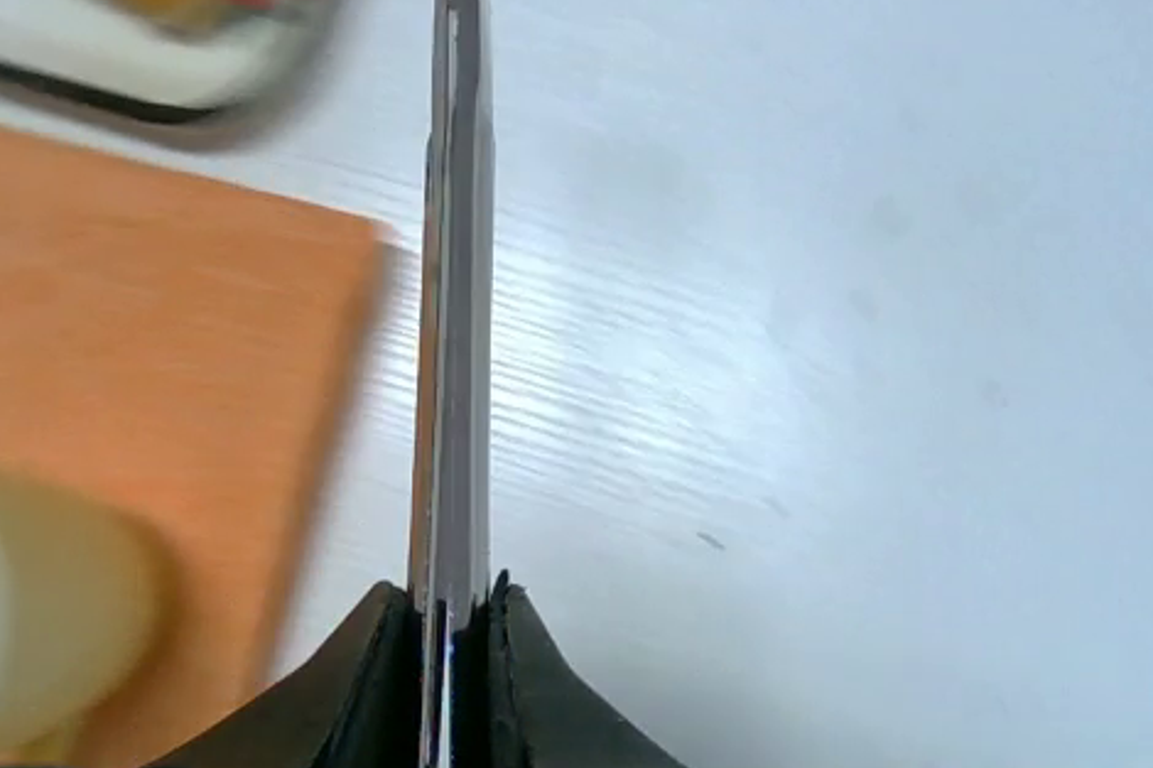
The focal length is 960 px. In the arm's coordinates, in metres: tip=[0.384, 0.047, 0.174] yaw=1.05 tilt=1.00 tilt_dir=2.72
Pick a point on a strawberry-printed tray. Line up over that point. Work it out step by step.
Strawberry-printed tray: at (165, 8)
Where the gripper would land: (545, 603)
Gap right in the picture ≈ -0.123 m
Gap up in the picture ≈ 0.193 m
Picture right, in the arm's axes = (cos(yaw), sin(yaw)) = (cos(1.05), sin(1.05)) = (0.498, 0.867)
Picture up, in the arm's axes = (-sin(yaw), cos(yaw)) = (-0.867, 0.498)
Move = gap right × picture right + gap up × picture up = -0.123 × (0.498, 0.867) + 0.193 × (-0.867, 0.498) = (-0.229, -0.011) m
Target = tip + move = (0.384, 0.047) + (-0.229, -0.011) = (0.155, 0.036) m
Length of the move = √((-0.229)² + (-0.011)²) = 0.229 m
Lined up before moving (within 0.02 m)? 0.229 ≥ 0.02, so no
